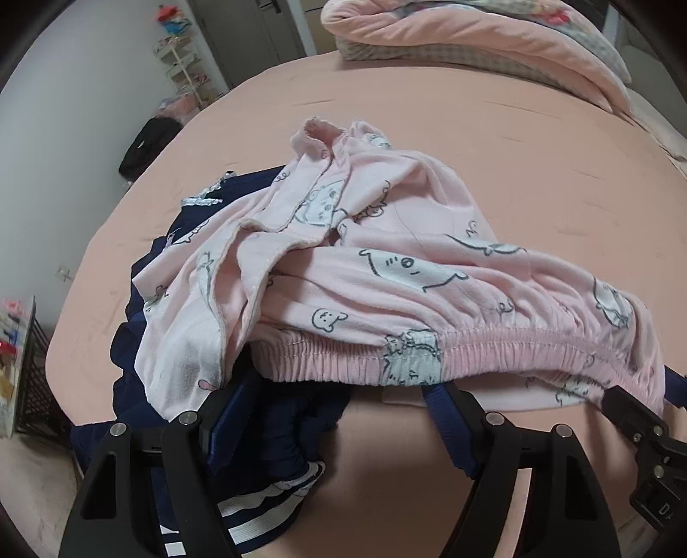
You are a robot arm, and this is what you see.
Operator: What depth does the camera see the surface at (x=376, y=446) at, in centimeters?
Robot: ~11.9 centimeters.
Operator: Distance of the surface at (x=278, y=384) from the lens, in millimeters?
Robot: ~112 millimeters.
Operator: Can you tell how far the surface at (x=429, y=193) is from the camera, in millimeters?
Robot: ~140 millimeters.
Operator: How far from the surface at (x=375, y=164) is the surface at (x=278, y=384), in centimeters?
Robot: ~12.8 centimeters.
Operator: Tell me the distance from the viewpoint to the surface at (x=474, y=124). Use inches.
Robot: ~10.1 inches.
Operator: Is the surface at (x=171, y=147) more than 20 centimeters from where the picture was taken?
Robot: Yes.
